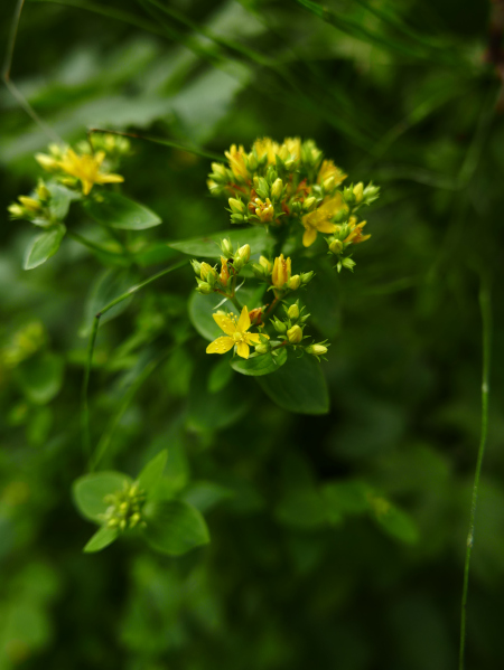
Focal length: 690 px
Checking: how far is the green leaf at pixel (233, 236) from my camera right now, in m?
0.24 m.
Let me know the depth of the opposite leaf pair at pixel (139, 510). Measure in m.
0.26 m.
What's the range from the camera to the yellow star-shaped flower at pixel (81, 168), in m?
0.25 m.
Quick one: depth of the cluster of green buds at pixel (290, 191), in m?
0.23 m.
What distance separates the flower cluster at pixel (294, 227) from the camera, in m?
0.23 m.
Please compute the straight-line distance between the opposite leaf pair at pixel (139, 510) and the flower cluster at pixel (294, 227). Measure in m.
0.12 m.
